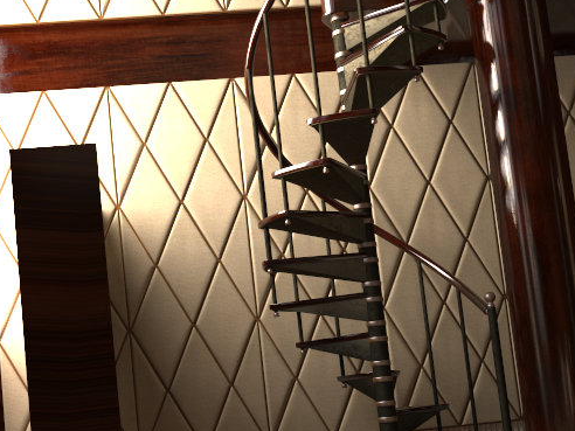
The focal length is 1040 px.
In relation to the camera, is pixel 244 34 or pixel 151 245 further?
pixel 244 34

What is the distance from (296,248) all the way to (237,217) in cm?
31

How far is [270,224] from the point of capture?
4.30m

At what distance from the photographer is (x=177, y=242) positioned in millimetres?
4854

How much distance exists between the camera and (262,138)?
4.72m

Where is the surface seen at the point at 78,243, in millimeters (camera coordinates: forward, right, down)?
(3566, -726, 97)

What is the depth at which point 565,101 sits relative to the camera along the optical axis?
17.4 ft

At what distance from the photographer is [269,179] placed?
4988 millimetres

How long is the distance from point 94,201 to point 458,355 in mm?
2151

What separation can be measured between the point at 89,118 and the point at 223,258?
3.03 feet

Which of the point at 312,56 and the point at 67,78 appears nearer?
the point at 312,56

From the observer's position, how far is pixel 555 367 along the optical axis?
4076mm

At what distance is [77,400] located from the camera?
3465mm

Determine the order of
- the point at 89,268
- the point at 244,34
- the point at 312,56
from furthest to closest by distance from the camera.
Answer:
1. the point at 244,34
2. the point at 312,56
3. the point at 89,268

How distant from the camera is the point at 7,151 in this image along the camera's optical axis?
189 inches

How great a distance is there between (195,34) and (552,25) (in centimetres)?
170

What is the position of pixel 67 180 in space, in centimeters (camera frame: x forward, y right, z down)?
(360, -77, -12)

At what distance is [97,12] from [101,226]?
5.79 ft

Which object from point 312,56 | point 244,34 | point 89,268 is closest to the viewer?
point 89,268

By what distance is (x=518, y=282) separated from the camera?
419 centimetres

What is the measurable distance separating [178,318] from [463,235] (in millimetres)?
1445

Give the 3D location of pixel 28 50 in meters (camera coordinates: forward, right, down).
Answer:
(5.01, -1.26, -0.80)
